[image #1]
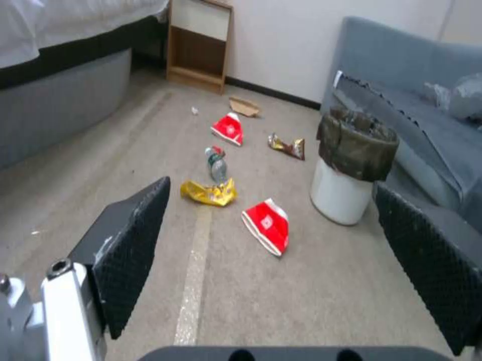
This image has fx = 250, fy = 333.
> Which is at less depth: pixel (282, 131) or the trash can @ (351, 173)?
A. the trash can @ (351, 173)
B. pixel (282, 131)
A.
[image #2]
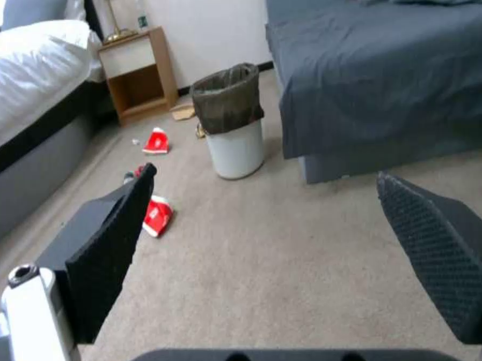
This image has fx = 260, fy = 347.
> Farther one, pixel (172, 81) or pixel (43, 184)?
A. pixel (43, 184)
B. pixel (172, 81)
B.
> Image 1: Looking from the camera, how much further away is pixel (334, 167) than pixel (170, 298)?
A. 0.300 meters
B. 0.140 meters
A.
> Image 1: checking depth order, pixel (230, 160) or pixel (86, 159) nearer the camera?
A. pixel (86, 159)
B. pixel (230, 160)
A.
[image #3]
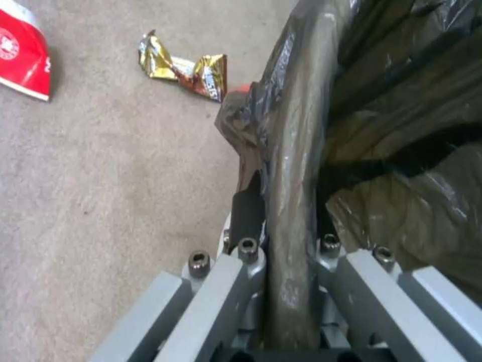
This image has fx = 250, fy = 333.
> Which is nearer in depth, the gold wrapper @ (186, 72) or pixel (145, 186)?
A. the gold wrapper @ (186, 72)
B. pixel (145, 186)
B.
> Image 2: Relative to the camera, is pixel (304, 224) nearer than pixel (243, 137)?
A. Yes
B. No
A.
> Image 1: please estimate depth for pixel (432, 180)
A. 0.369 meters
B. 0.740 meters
B.
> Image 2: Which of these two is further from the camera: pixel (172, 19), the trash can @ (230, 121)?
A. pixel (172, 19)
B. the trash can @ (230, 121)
A.
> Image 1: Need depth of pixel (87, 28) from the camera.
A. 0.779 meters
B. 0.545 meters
A.
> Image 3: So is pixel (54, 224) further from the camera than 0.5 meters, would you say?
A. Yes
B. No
B.
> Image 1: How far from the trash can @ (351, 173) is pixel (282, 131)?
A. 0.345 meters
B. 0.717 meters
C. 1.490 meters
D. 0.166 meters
B.
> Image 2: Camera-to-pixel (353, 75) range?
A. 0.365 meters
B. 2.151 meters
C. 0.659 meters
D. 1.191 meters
C.
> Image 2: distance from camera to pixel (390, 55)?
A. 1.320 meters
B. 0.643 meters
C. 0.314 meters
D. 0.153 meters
B.
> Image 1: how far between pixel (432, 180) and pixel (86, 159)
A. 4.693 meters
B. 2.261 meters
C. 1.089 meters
C.
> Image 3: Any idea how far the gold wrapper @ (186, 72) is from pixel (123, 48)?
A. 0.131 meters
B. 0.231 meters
A.
